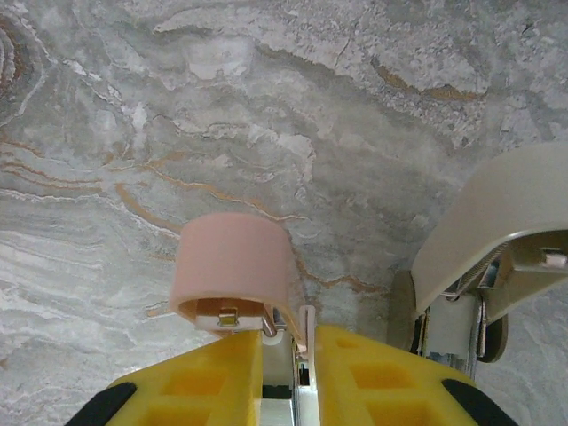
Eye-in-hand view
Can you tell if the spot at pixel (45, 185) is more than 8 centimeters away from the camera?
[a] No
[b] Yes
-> b
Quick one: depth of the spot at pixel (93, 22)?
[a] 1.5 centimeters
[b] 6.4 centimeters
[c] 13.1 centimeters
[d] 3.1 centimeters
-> c
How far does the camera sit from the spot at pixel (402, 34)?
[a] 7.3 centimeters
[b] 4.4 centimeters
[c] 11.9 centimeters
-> c
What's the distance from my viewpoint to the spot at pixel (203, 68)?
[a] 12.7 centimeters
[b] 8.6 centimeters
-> a
